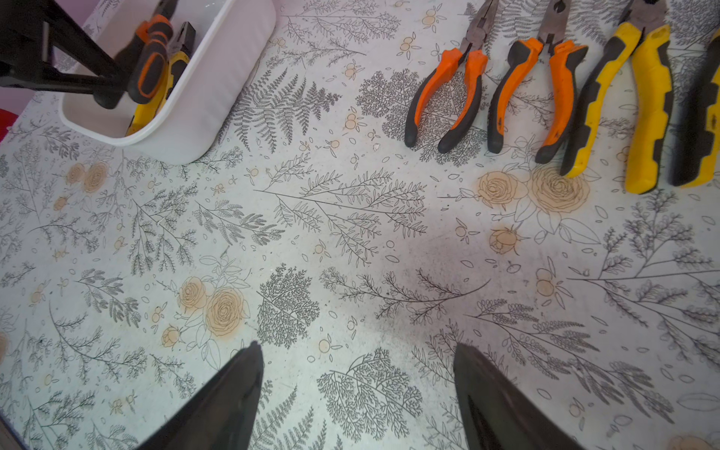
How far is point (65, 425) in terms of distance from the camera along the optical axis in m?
0.23

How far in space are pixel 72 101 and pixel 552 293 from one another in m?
0.47

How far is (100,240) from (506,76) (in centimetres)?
44.0

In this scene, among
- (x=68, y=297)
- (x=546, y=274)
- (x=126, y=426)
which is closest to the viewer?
(x=546, y=274)

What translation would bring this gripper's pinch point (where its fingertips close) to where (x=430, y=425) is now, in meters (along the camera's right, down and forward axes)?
(0.050, 0.076, 0.072)

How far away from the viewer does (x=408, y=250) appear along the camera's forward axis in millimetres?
203

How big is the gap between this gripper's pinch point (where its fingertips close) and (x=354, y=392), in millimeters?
111

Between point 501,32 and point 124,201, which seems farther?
point 124,201

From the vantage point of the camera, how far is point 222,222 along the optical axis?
25.3cm

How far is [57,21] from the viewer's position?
0.625ft

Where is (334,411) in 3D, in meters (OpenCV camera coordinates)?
(-0.015, 0.130, 0.183)

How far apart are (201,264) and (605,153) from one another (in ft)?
1.16

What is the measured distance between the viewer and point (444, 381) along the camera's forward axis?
17.2 centimetres

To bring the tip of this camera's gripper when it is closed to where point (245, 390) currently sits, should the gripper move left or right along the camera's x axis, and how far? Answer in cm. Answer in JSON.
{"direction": "left", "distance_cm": 3.6}

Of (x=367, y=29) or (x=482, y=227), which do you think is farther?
(x=367, y=29)

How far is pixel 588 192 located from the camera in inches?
7.23

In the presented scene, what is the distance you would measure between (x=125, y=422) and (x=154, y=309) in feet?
0.29

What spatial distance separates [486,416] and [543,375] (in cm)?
12.5

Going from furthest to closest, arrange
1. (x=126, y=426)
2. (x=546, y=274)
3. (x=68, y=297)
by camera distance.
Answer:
1. (x=68, y=297)
2. (x=126, y=426)
3. (x=546, y=274)

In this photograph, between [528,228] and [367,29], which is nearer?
[528,228]

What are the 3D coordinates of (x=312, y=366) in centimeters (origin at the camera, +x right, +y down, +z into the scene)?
(-3.3, 10.6, 19.6)

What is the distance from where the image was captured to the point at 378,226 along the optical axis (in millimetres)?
214

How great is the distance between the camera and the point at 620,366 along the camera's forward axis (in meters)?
0.15

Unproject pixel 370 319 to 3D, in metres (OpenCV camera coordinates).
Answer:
(0.012, 0.071, 0.195)

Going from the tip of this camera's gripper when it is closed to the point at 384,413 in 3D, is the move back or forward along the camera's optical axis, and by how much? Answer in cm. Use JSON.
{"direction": "forward", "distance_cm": 8.0}

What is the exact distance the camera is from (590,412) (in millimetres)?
150

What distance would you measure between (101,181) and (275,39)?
271 millimetres
